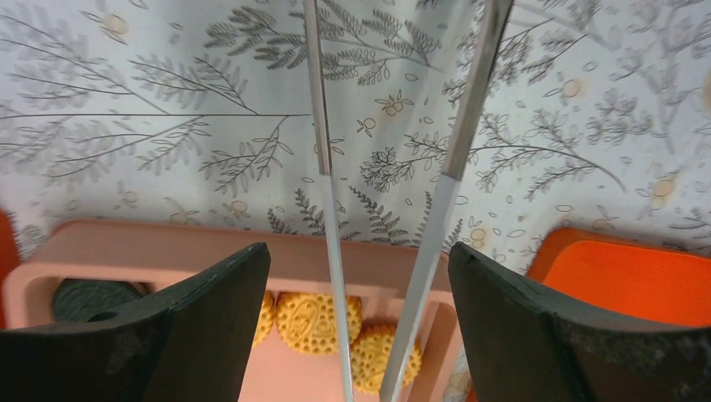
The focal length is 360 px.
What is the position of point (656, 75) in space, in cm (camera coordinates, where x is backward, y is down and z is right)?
(-19.2, -6.9, 15.9)

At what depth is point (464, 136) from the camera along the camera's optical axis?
0.525 feet

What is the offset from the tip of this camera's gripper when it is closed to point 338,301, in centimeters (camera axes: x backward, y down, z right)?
(-2.5, 2.8, -0.9)

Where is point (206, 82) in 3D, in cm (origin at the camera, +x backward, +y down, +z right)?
(-17.3, -5.9, -7.3)

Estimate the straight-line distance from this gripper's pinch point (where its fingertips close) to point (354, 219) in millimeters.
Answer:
59

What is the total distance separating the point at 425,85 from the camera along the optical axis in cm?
18.3

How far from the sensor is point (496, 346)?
9.7 cm

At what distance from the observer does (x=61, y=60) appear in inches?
6.44

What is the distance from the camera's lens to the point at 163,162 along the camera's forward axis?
7.29 inches

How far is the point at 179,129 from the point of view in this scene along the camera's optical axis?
180 millimetres

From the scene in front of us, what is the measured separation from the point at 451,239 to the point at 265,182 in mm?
114

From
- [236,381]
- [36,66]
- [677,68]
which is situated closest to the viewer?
[236,381]

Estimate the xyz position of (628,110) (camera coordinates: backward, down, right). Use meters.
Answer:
(-0.198, -0.052, 0.149)

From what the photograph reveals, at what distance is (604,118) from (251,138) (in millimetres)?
192

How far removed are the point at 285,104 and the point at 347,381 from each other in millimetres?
140

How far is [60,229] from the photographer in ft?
0.63

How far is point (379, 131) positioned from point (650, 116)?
0.15 metres

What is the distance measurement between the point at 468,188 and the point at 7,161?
9.40 inches

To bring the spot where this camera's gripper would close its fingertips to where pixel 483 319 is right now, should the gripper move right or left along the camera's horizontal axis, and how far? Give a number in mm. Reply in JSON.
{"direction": "right", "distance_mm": 38}

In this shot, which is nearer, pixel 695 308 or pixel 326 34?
pixel 326 34

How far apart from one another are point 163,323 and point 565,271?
235 millimetres

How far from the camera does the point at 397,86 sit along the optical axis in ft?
0.60

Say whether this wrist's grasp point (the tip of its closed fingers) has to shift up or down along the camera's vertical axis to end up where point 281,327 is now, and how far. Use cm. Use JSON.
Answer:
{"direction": "down", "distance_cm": 4.9}

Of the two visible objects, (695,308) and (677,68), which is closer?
(677,68)

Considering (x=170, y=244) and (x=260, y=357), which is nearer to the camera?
(x=170, y=244)

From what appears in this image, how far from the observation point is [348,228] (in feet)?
0.69

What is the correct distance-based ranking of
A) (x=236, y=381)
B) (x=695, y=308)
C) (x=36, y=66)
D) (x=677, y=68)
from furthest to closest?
(x=695, y=308), (x=677, y=68), (x=36, y=66), (x=236, y=381)
